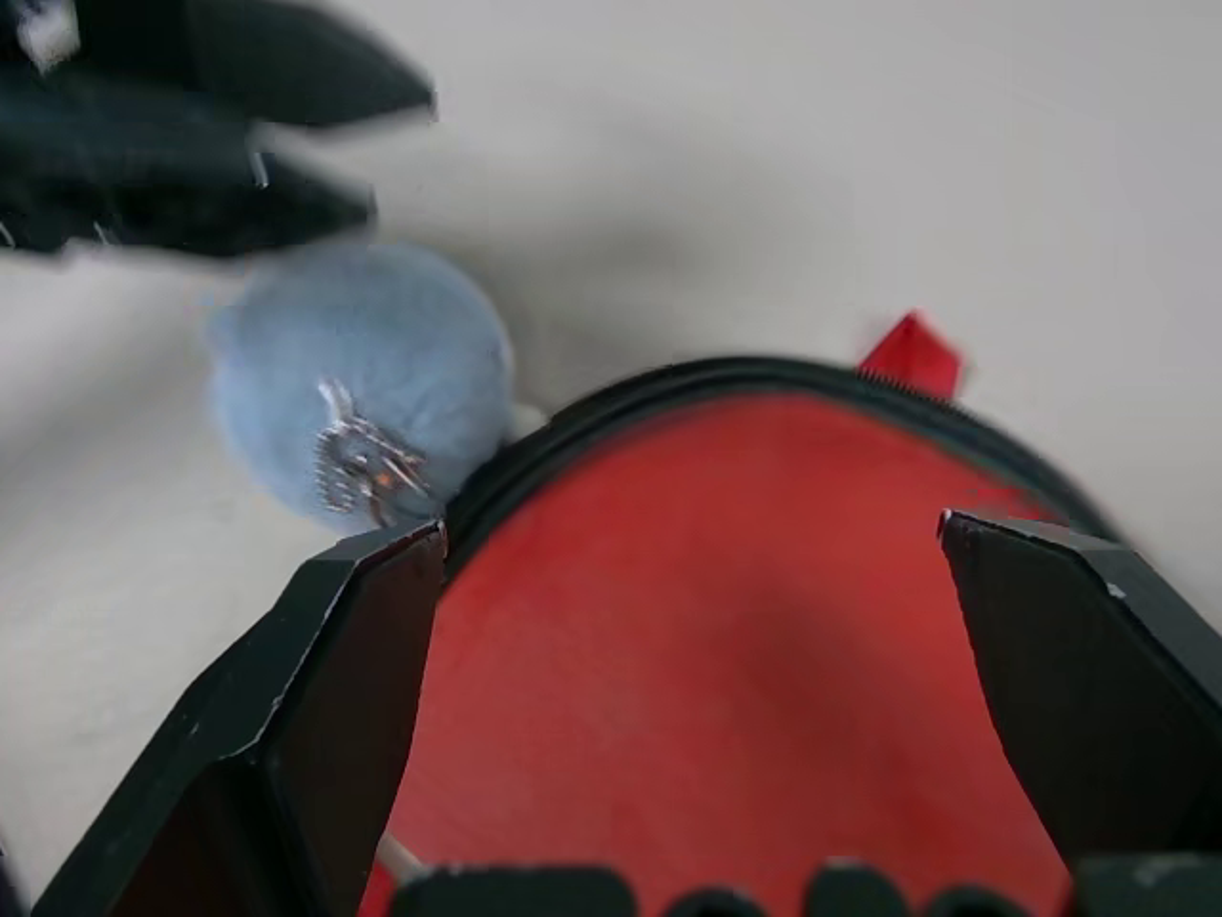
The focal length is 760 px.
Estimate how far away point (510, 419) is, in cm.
19.6
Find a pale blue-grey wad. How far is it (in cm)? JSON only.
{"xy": [365, 398], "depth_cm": 16.8}
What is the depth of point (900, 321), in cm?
21.7
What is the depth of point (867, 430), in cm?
18.8
